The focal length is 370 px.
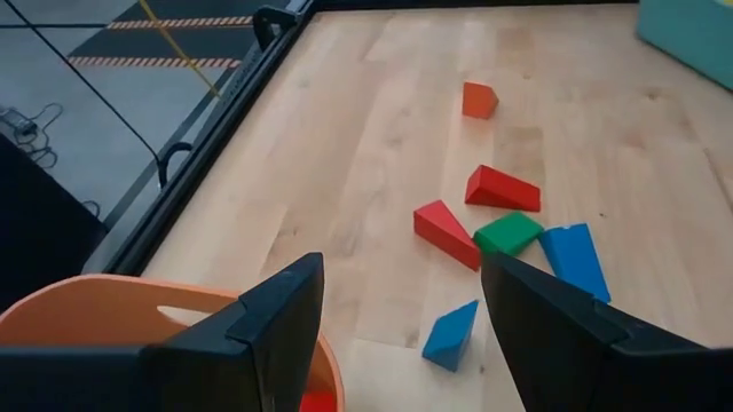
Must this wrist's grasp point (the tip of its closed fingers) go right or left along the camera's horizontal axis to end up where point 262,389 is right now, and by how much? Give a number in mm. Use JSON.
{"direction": "left", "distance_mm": 29}

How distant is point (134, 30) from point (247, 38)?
43.28 inches

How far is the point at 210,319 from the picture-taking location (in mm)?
68

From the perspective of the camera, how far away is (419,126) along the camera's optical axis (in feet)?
1.360

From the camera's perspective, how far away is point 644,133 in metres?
0.365

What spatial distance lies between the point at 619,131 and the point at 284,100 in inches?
15.08

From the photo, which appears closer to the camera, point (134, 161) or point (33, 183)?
point (33, 183)

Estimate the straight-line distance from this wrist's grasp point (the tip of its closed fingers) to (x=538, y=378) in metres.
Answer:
0.044

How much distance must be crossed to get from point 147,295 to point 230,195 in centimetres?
20.3

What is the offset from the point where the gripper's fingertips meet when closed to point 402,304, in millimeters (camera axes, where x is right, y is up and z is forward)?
(15, -54, 177)

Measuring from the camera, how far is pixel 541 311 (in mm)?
75

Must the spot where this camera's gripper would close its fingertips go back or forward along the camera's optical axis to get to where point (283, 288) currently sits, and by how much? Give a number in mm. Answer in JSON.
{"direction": "back", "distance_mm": 29}

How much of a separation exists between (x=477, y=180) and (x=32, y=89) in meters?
3.273

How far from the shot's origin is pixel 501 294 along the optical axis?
93 mm

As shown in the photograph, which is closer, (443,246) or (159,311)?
(159,311)

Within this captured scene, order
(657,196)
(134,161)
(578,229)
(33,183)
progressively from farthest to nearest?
(134,161), (33,183), (657,196), (578,229)

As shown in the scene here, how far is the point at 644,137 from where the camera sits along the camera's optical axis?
1.183 ft

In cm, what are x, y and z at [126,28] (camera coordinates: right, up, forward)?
(-193.3, 144.7, 291.7)

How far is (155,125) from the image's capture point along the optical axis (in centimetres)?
200.3

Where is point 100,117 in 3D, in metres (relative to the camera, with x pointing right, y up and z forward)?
(-1.569, 0.539, 2.138)

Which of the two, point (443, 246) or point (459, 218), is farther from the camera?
point (459, 218)

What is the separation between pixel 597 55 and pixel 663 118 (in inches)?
5.08

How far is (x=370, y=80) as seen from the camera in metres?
0.485

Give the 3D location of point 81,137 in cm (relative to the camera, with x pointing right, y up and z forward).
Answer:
(-158.6, 39.7, 202.3)

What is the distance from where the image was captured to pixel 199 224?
1.192 ft

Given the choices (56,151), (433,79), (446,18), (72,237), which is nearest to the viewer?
(433,79)

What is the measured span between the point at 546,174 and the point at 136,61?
296.5cm
